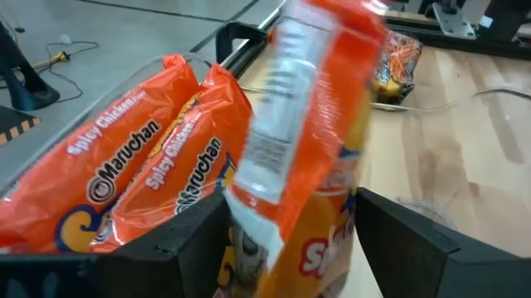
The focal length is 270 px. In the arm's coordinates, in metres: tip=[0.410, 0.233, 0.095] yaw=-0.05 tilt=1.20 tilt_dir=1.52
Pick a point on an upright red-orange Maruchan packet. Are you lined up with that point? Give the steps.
Upright red-orange Maruchan packet: at (307, 141)
Where the gripper would land if it went straight down: (292, 198)
Gap right in the image ~ 0.001 m
Gap up in the image ~ -0.010 m, after correcting for the viewing angle (in raw pixels, the point is above the landing spot)
Image right, in the arm's axes = (cos(yaw), sin(yaw)) = (cos(-0.05), sin(-0.05)) = (0.999, -0.050)
Image up, in the arm's axes = (-sin(yaw), cos(yaw)) = (0.050, 0.999)
Move = gap right * image right + gap up * image up = 0.001 * (0.999, -0.050) + (-0.010) * (0.050, 0.999) = (0.000, -0.010) m
Target = tip + move = (0.410, 0.233) + (0.000, -0.010) = (0.410, 0.223) m
Length of the move = sqrt(0.000**2 + (-0.010)**2) = 0.010 m
Lined up (within 0.02 m)? 0.010 < 0.02, so yes
